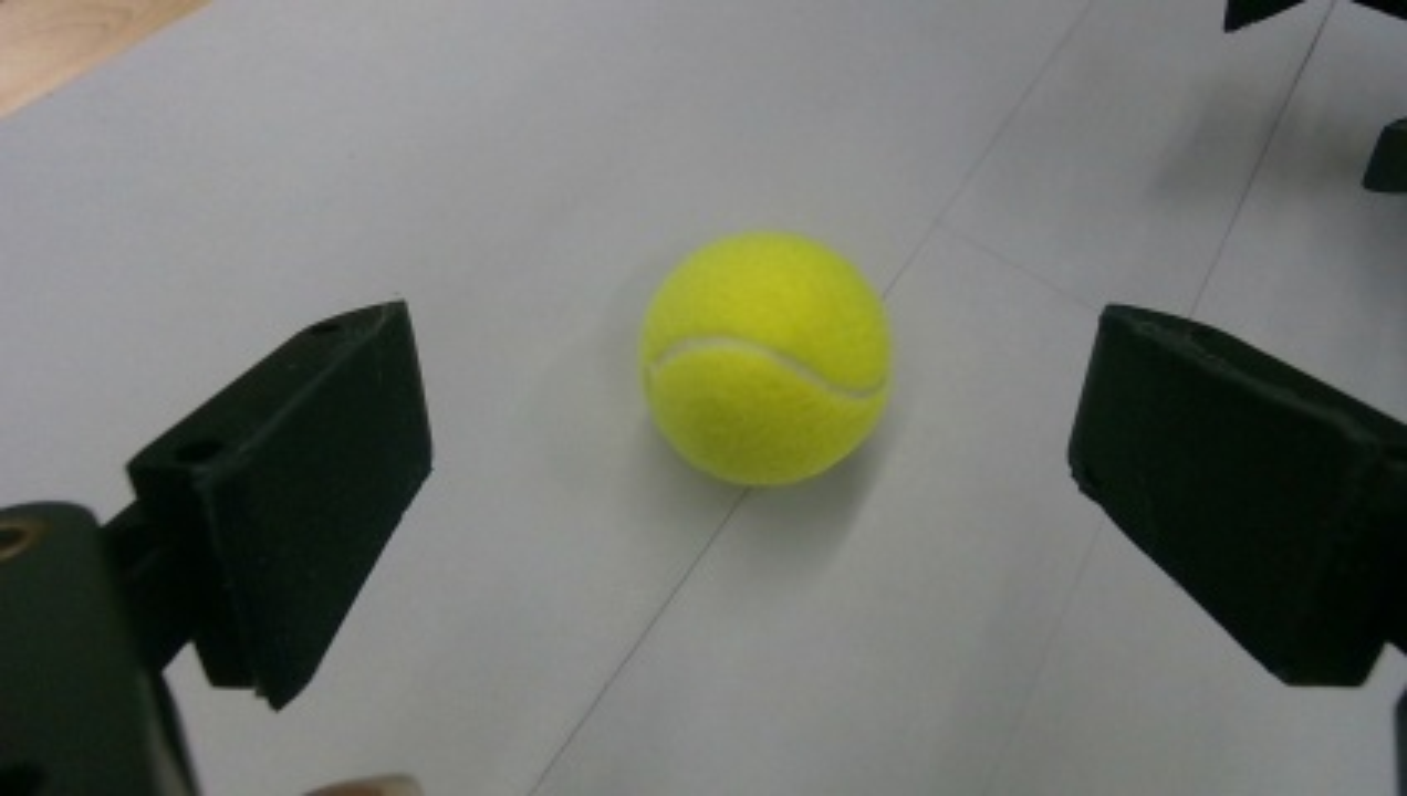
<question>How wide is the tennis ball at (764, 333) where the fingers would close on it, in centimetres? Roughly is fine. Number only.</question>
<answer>6</answer>
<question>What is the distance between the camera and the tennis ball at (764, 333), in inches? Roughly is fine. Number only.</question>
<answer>6</answer>
